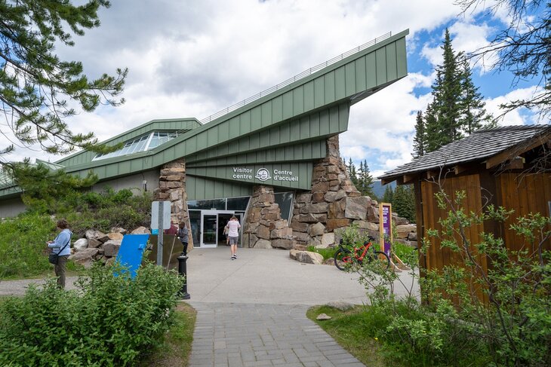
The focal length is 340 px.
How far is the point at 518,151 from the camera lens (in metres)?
3.98

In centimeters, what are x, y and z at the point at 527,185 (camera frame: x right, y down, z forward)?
(359, 2, 488)

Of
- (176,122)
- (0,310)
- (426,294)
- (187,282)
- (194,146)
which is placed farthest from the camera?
(176,122)

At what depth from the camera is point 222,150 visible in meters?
17.7

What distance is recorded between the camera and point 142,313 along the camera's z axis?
3.35m

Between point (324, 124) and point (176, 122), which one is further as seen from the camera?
point (176, 122)

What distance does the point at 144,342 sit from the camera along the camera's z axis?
3158 mm

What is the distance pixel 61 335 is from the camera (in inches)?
117

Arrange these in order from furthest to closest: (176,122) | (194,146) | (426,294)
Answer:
(176,122)
(194,146)
(426,294)

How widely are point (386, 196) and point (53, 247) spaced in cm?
4727

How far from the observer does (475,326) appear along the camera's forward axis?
3.51 meters

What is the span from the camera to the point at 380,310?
415 centimetres

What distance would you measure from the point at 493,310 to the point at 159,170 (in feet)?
52.3

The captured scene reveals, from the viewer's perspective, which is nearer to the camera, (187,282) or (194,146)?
(187,282)

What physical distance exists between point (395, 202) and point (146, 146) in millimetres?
26595

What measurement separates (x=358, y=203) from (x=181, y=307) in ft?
46.3

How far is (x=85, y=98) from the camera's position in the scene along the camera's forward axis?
5883 mm

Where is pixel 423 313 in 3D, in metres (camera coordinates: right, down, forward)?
(1.86, 1.64, 4.30)

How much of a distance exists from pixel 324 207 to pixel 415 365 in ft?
52.6

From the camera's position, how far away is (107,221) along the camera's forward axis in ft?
43.7

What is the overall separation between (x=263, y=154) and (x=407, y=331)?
15462 millimetres

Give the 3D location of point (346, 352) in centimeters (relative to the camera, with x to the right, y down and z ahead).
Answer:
(83, 199, 404)
